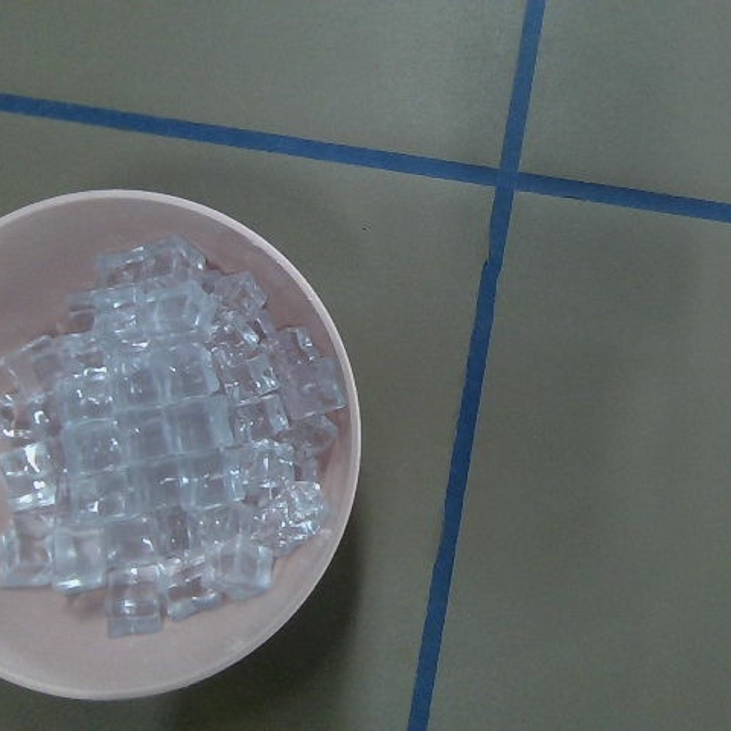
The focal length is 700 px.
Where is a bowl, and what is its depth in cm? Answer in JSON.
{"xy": [38, 638], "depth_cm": 29.9}
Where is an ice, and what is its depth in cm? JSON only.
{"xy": [133, 602], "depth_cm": 31.9}
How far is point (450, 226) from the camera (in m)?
0.380
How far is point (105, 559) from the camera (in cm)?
31.8
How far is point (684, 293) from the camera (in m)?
0.376
